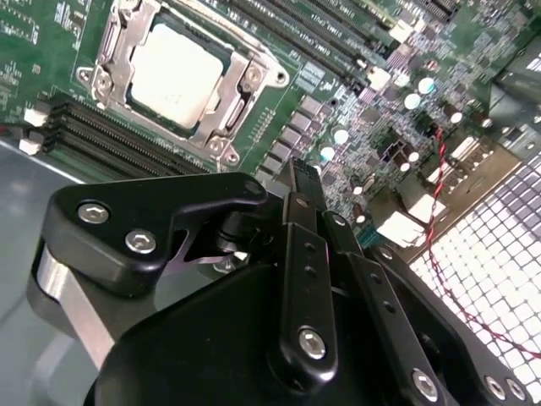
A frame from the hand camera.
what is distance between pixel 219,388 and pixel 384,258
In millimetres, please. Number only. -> 78
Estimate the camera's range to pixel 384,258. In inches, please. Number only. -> 4.6
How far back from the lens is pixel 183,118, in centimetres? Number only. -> 18.6
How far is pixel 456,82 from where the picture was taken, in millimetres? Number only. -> 174
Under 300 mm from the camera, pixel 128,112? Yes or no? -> yes
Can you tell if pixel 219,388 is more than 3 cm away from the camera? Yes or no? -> yes
